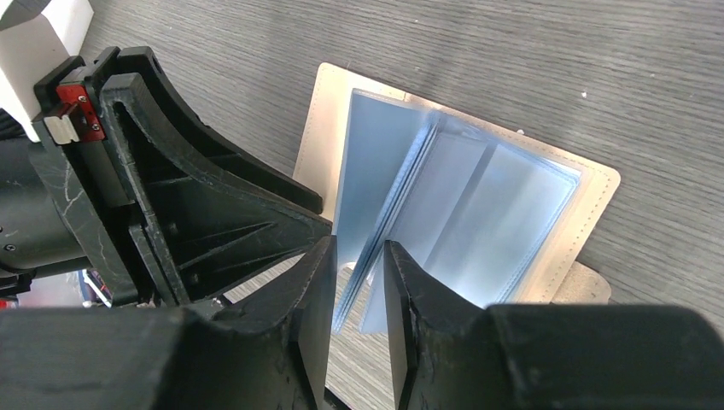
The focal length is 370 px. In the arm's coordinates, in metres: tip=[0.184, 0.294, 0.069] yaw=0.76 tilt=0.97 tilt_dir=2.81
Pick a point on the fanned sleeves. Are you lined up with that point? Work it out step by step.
Fanned sleeves: at (452, 196)
Spot straight below the gripper: (361, 246)
Gap right in the picture: about 0.023 m
Gap up in the picture: about 0.020 m
Picture right, in the arm's axes = (cos(yaw), sin(yaw)) = (cos(0.76), sin(0.76)) = (0.725, 0.689)
Picture up, in the arm's axes = (-sin(yaw), cos(yaw)) = (-0.689, 0.725)
Move = gap right * picture right + gap up * picture up = 0.023 * (0.725, 0.689) + 0.020 * (-0.689, 0.725) = (0.003, 0.030) m
Target = tip + move = (0.184, 0.294) + (0.003, 0.030) = (0.187, 0.324) m
Length of the move = sqrt(0.003^2 + 0.030^2) = 0.030 m
Lined up (within 0.02 m)? 0.030 >= 0.02, so no
